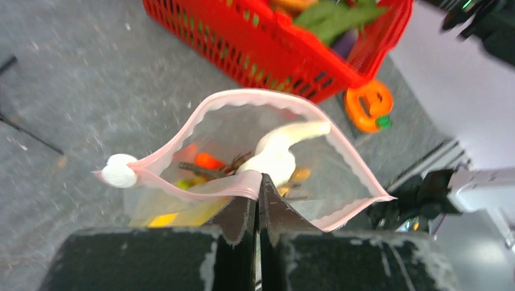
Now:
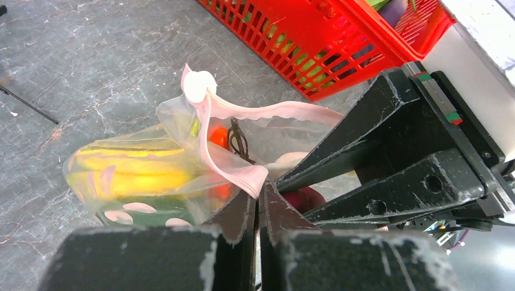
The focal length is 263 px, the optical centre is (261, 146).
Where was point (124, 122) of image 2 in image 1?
[121, 149]
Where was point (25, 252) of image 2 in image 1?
[35, 270]
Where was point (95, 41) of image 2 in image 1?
[93, 81]
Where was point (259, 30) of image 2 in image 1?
[236, 62]
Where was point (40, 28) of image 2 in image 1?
[46, 73]
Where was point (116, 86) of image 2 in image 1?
[113, 118]
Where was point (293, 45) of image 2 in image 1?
[264, 74]
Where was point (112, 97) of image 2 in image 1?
[109, 128]
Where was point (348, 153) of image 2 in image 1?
moved
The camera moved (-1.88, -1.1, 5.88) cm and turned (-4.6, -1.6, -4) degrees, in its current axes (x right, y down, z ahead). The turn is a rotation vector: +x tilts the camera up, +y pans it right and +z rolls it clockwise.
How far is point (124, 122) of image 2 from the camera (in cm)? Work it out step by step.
In image 1: (121, 149)
Lens distortion: small
Corrected for the turn = (121, 149) rotated by (4.6, 1.6, 4) degrees = (131, 119)
Disparity in x = 131 - 124 = 7 px, too small to triangulate
Estimated depth ≈ 39.9 cm
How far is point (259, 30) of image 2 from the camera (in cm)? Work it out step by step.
In image 1: (236, 62)
Lens distortion: small
Corrected for the turn = (236, 62) rotated by (4.6, 1.6, 4) degrees = (250, 37)
Disparity in x = 250 - 259 = -9 px, too small to triangulate
Estimated depth ≈ 41.9 cm
